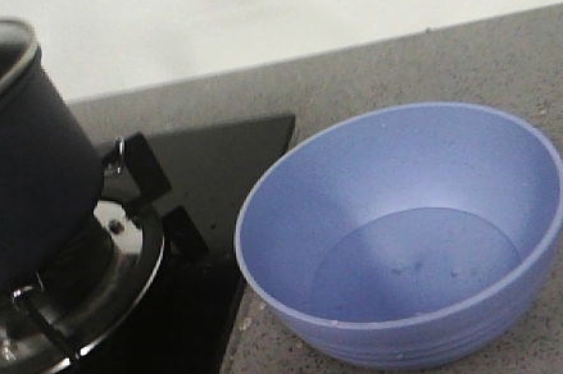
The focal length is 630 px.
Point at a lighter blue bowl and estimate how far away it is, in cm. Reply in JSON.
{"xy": [398, 237], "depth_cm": 34.5}
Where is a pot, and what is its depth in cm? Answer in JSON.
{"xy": [4, 169], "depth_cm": 29.9}
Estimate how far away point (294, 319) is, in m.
0.246
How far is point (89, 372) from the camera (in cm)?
35.3
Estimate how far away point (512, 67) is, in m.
0.459
